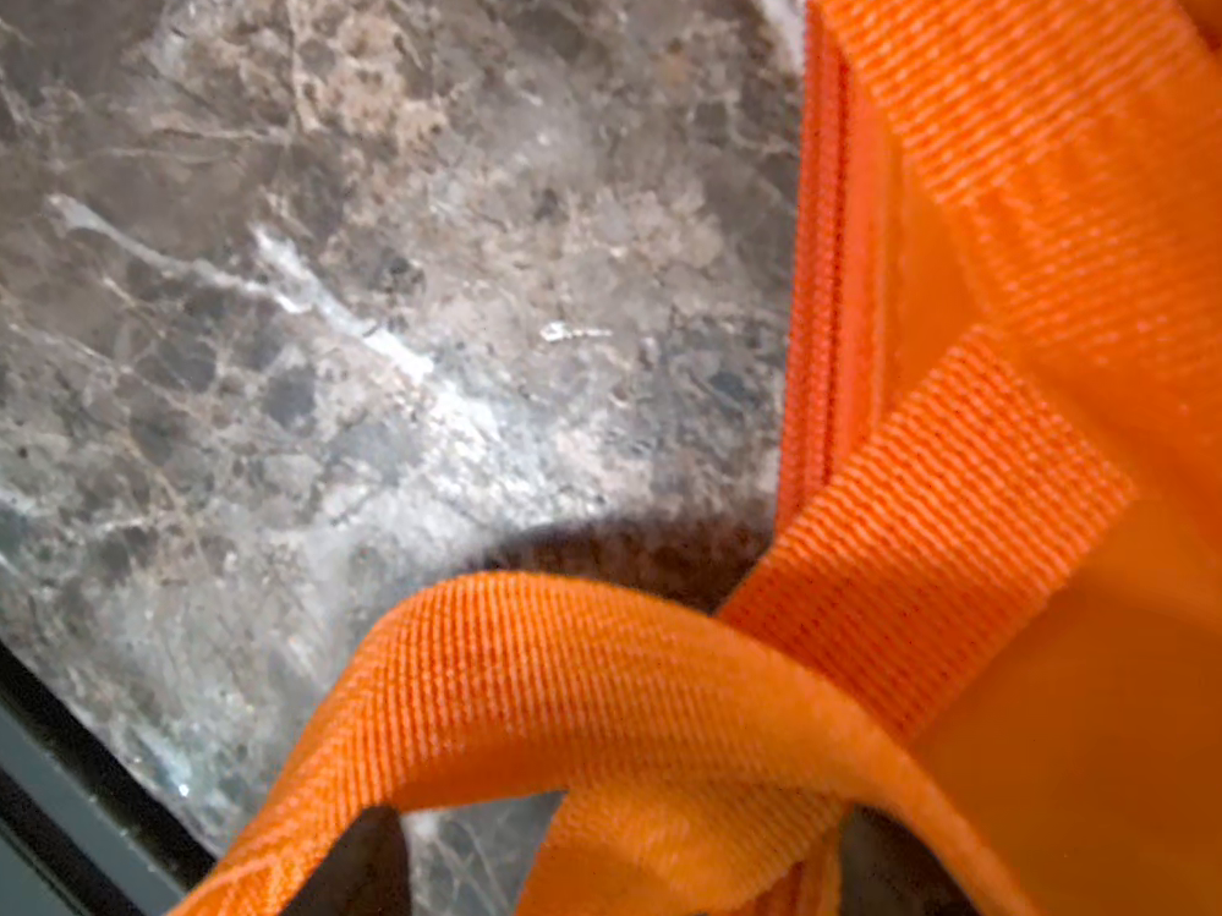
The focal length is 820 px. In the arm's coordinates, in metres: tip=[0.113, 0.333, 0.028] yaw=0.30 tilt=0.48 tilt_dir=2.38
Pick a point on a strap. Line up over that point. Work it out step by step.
Strap: at (1042, 29)
Spot straight below the gripper: (648, 803)
Offset right in the picture ≈ 0.043 m
Offset up in the picture ≈ 0.085 m
Picture right, in the arm's axes = (cos(yaw), sin(yaw)) = (cos(0.30), sin(0.30)) = (0.955, 0.296)
Picture up, in the arm's axes = (-sin(yaw), cos(yaw)) = (-0.296, 0.955)
Move = offset right × picture right + offset up × picture up = 0.043 × (0.955, 0.296) + 0.085 × (-0.296, 0.955) = (0.016, 0.094) m
Goal = tip + move = (0.113, 0.333) + (0.016, 0.094) = (0.129, 0.427) m
Length of the move = √(0.016² + 0.094²) = 0.095 m
Lined up before moving (within 0.02 m)? 0.095 ≥ 0.02, so no
